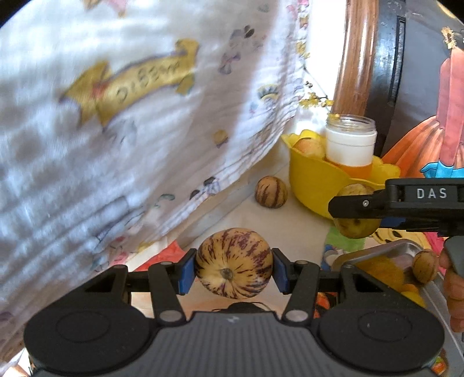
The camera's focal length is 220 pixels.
To pick up the striped fruit, how wide is it across? Measure in millimetres. Use a full sentence. -> The breadth of the striped fruit is about 47 mm.
